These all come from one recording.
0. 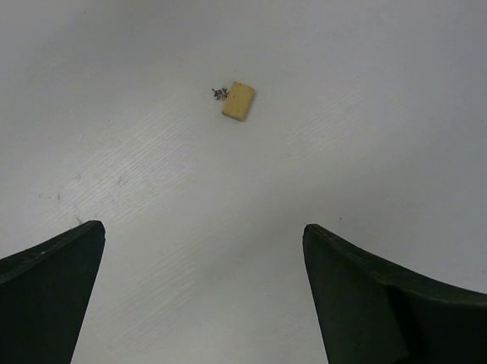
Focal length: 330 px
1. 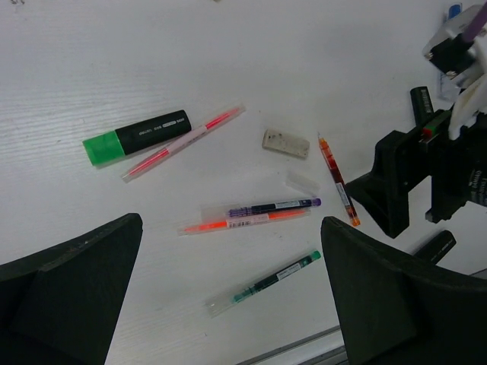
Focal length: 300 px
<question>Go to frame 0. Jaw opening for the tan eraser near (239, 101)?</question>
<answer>24 millimetres</answer>
